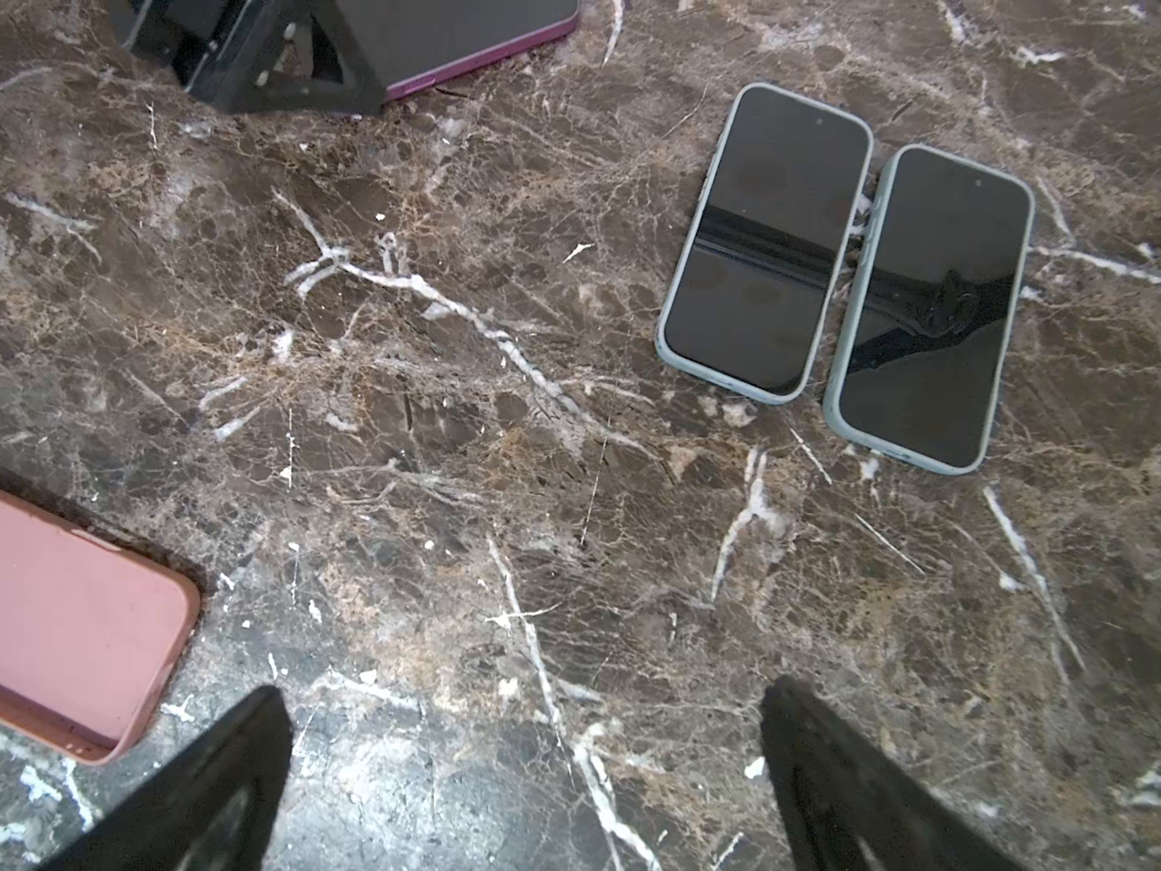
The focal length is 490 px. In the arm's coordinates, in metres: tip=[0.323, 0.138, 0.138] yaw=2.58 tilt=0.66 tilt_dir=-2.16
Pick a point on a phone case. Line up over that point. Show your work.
Phone case: pixel (2, 609)
Spot straight below the gripper: (517, 608)
Offset right in the image ≈ -0.225 m
Offset up in the image ≈ 0.003 m
Image right, in the arm's axes = (cos(yaw), sin(yaw)) = (cos(2.58), sin(2.58)) = (-0.846, 0.533)
Image up, in the arm's axes = (-sin(yaw), cos(yaw)) = (-0.533, -0.846)
Move = offset right · image right + offset up · image up = -0.225 · (-0.846, 0.533) + 0.003 · (-0.533, -0.846) = (0.189, -0.122) m
Goal = tip + move = (0.323, 0.138) + (0.189, -0.122) = (0.512, 0.016) m
Distance to move = √(0.189² + (-0.122)²) = 0.225 m
Lined up to begin with (within 0.02 m)? 0.225 ≥ 0.02, so no
